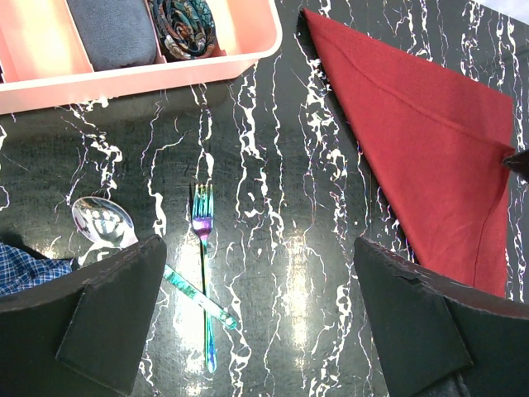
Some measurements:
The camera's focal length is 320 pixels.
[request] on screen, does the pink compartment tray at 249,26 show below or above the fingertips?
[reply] above
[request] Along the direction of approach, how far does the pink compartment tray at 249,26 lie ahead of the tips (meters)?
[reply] about 0.300 meters
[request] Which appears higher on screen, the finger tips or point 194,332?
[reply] the finger tips
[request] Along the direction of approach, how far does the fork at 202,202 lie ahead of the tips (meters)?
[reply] about 0.155 meters
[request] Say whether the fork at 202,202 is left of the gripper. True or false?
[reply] true
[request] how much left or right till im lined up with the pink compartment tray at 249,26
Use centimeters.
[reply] 1.9 centimeters to the left
